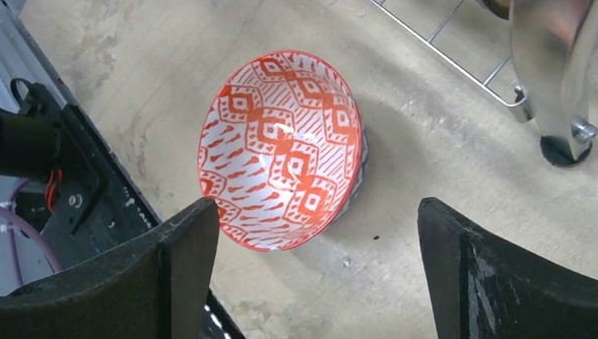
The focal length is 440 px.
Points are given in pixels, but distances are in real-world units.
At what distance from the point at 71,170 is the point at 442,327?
1.419 feet

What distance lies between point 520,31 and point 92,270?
112 mm

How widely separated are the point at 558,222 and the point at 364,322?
0.408ft

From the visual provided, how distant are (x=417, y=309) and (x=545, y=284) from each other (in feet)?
0.618

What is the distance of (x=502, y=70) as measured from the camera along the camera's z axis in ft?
0.787

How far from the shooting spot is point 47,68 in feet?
1.761

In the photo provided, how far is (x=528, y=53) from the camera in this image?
111mm

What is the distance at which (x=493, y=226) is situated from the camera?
0.763 ft

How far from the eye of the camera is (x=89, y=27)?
499mm

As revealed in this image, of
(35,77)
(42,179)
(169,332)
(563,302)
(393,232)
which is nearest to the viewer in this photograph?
(563,302)

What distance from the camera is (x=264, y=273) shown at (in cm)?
31.7

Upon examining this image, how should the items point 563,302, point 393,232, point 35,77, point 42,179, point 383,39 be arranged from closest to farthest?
point 563,302, point 393,232, point 383,39, point 42,179, point 35,77

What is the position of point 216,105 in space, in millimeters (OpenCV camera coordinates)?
(-52, -41, 285)

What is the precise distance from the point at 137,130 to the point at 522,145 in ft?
1.100

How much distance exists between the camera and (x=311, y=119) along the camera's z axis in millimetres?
294

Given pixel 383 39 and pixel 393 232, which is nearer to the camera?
pixel 393 232

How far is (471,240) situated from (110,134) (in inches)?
16.54

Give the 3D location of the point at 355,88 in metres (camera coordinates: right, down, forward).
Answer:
(0.038, -0.054, 0.293)

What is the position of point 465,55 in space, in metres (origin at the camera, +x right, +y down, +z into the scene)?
(0.098, -0.067, 0.253)

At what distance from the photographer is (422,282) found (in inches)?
9.89

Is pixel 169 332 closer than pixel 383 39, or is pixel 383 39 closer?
pixel 169 332

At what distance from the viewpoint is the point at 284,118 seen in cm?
30.3

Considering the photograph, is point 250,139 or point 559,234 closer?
point 559,234
